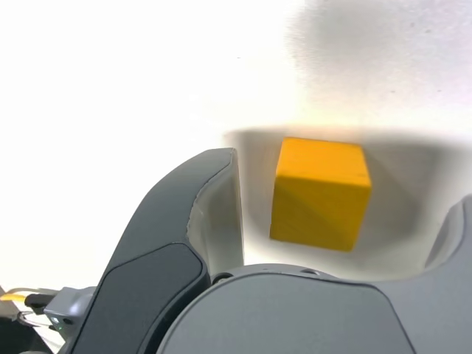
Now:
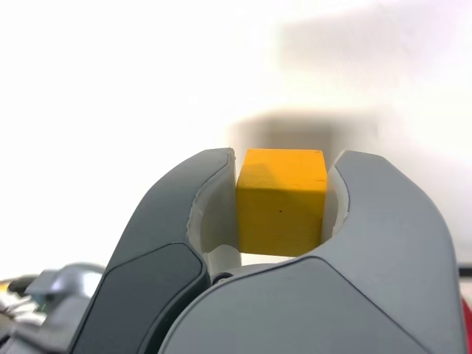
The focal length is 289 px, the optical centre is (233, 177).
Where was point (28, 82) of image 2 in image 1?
[74, 105]
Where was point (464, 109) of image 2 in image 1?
out of view
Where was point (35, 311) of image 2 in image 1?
[50, 327]
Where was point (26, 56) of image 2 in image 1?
[76, 77]
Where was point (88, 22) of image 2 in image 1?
[157, 49]
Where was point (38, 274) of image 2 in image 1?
[57, 291]
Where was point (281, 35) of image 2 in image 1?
[402, 97]
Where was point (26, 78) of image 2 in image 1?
[73, 100]
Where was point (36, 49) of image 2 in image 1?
[89, 71]
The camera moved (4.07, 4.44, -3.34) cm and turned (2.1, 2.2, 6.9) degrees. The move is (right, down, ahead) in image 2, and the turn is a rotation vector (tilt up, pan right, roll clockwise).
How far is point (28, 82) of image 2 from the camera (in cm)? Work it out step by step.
Same point in image 1: (74, 105)
Lens distortion: small
Without the rotation = (74, 105) rotated by (-2.1, -2.2, -6.9) degrees = (53, 135)
Shift in y = 135 - 82 = 53 px
Pixels from centre = 135 - 177 = -42 px
Depth = (focal length * move down - pixels from centre * move ahead) / shift = (289 * 4.44 - (-42) * (-3.34)) / 53 = (1283.16 - 140.28) / 53 = 1142.88 / 53 = 21.6 cm
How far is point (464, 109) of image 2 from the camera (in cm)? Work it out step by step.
Same point in image 1: out of view, so can't triangulate
Estimated depth ≈ 17.8 cm
